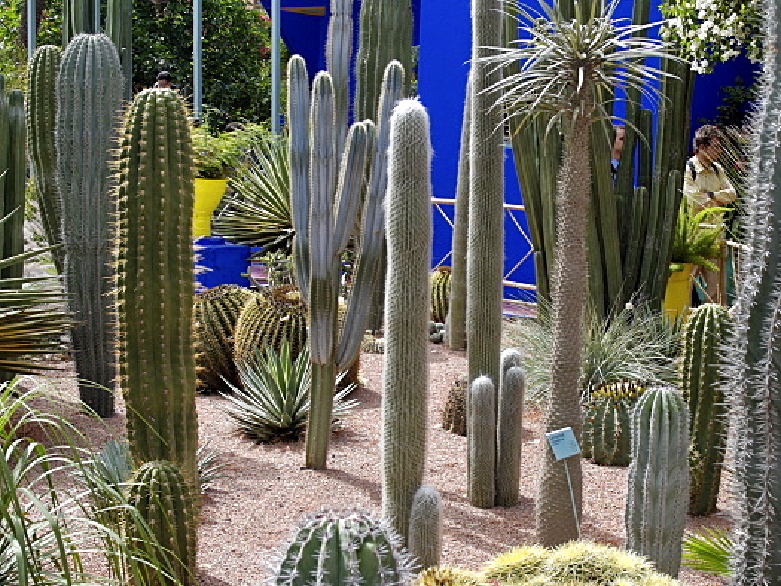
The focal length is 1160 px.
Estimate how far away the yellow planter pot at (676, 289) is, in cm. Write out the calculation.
Opposite edges: (685, 263), (674, 321)
Physical size ≈ 42.8 cm
Apparent size = √((685 - 674)² + (321 - 263)²) = 59 px
Distance = focal length × physical size / apparent size = 1160 × 42.8 / 59 = 841.5 cm
